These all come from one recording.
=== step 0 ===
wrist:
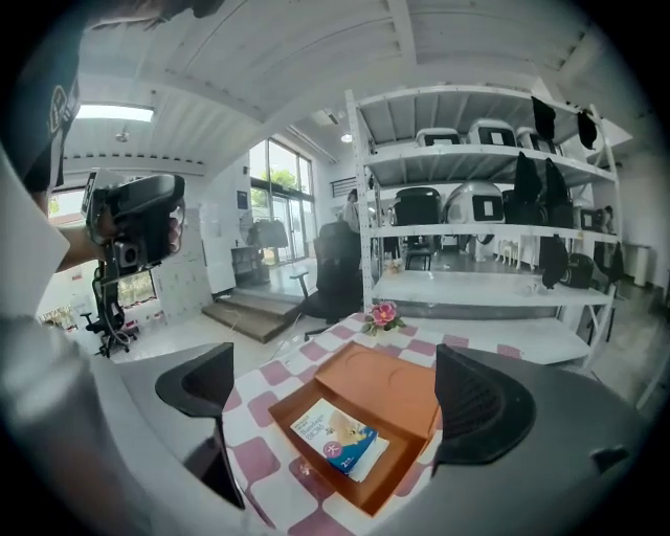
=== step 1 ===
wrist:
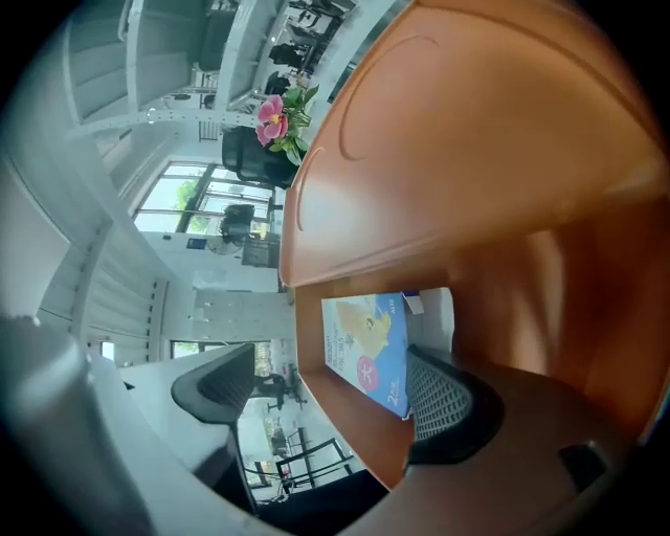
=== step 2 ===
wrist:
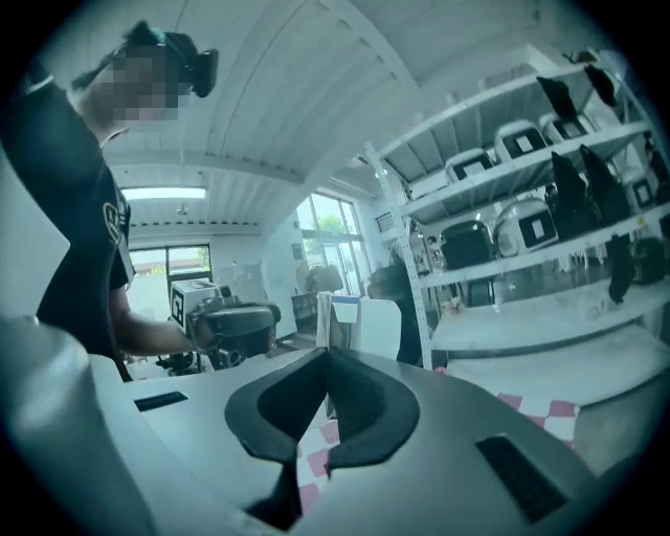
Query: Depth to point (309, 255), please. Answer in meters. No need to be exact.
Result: 4.7 m
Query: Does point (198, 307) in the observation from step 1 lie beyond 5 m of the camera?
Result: No
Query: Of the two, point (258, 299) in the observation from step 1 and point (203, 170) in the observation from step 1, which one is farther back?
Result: Point (203, 170) in the observation from step 1
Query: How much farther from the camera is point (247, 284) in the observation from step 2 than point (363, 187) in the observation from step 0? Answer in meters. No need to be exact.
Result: 2.0 m
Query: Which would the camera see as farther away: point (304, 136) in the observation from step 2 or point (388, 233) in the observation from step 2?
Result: Point (388, 233) in the observation from step 2
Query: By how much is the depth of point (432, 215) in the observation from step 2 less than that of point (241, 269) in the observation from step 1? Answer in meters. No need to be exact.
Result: 1.9 m
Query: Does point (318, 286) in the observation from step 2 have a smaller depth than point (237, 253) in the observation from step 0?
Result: No
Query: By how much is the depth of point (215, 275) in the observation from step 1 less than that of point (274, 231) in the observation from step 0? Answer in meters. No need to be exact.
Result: 1.3 m
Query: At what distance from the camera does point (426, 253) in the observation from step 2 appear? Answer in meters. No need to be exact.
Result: 1.3 m
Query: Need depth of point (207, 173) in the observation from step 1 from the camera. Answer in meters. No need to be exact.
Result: 4.0 m
